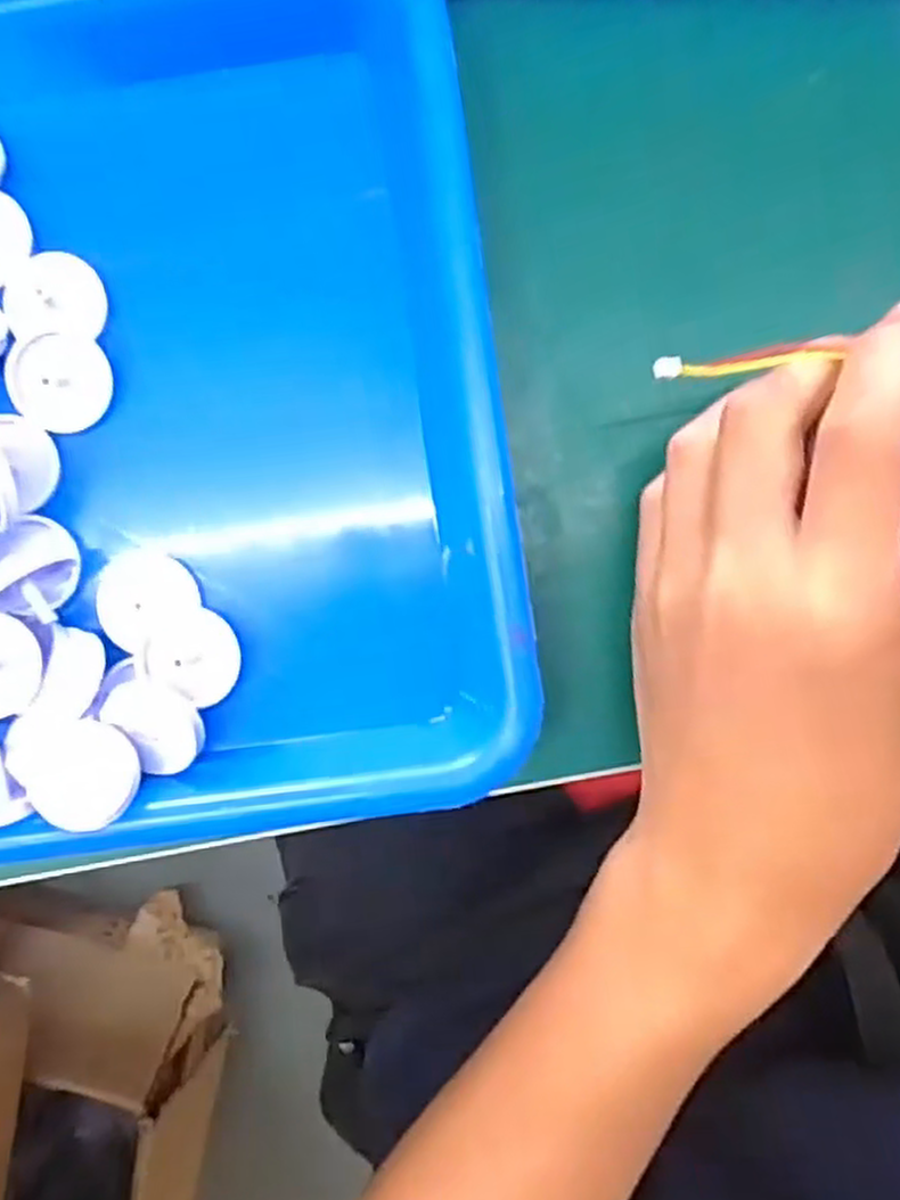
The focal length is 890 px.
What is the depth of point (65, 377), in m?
0.271
